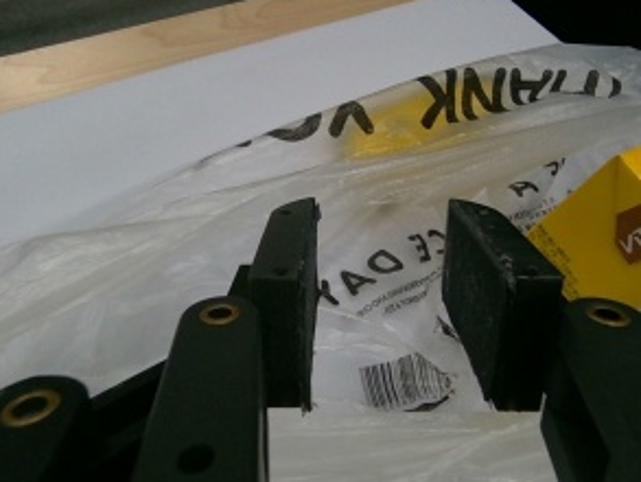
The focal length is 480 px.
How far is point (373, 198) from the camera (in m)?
0.236
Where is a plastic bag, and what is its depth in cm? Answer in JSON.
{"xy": [145, 266], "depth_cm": 19.0}
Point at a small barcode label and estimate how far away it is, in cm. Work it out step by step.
Location: (403, 384)
Edges: (363, 394), (448, 373)
Size in the image = √((448 − 363)² + (394 − 373)²) = 88 px
Actual size ≈ 3.6 cm
Depth = focal length × actual size ÷ size in the image = 480 × 3.6 ÷ 88 = 19.6 cm
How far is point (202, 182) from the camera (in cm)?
22.5
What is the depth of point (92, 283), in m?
0.181
